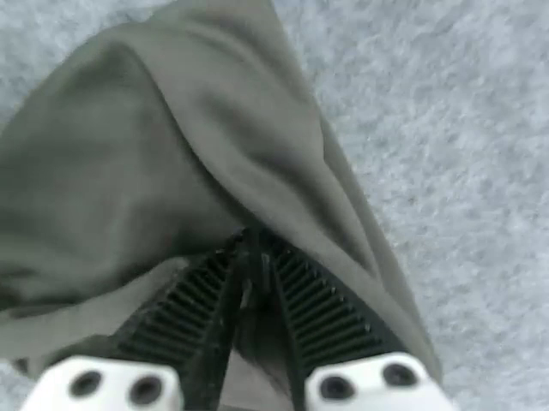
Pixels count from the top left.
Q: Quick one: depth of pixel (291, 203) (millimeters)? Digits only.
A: 133
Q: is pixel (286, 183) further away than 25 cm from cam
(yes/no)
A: No
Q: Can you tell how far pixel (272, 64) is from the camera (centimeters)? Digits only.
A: 11.8
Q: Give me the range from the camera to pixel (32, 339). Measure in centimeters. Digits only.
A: 14.8
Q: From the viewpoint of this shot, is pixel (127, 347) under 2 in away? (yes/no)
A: No
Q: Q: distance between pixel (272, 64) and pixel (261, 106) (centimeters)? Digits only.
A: 1.3
